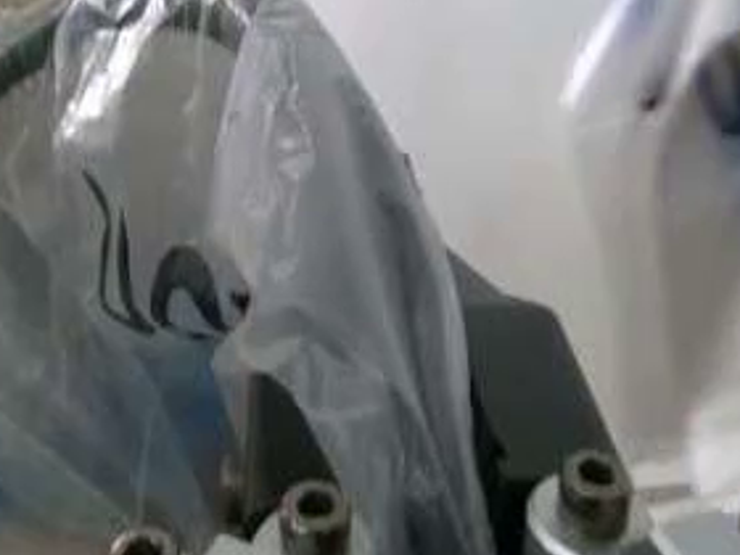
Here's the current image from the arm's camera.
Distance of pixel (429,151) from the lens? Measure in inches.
27.7 inches from the camera.
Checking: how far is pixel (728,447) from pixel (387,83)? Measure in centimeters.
About 38.4 centimeters, straight-line.
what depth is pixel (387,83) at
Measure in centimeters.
It's roughly 73.3 centimeters from the lens.
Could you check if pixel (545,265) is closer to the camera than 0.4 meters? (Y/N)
N
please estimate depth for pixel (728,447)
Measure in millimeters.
I'd estimate 436 millimeters.
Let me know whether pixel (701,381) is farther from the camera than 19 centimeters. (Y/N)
Y
